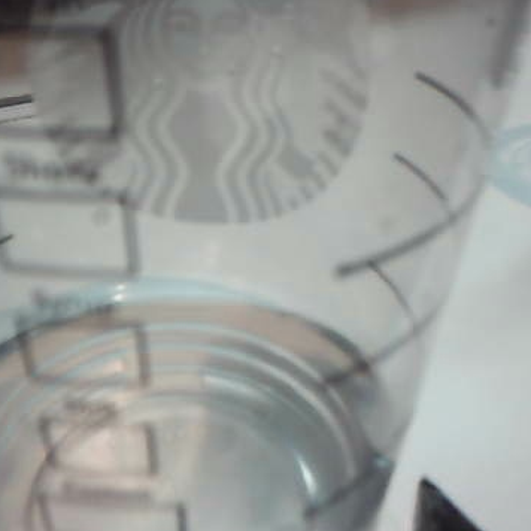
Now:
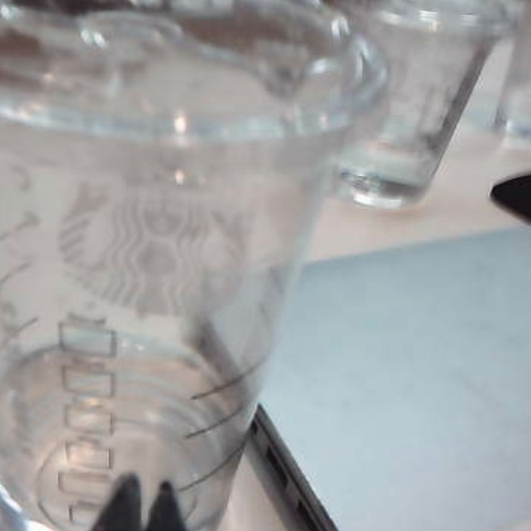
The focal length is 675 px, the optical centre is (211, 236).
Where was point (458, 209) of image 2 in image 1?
out of view
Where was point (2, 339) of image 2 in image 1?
moved
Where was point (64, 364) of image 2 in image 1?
moved
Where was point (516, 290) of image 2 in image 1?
out of view
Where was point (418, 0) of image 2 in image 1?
out of view
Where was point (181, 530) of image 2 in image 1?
on the gripper
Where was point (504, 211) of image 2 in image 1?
out of view
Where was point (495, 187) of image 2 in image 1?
out of view
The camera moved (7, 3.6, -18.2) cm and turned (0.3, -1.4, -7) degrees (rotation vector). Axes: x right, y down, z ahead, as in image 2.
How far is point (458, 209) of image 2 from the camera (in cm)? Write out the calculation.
Match in image 1: out of view, so can't triangulate
Depth by eye ≈ 41.3 cm
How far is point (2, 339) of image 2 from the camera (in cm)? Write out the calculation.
Match in image 1: it moved, so can't triangulate
Depth by eye ≈ 13.1 cm
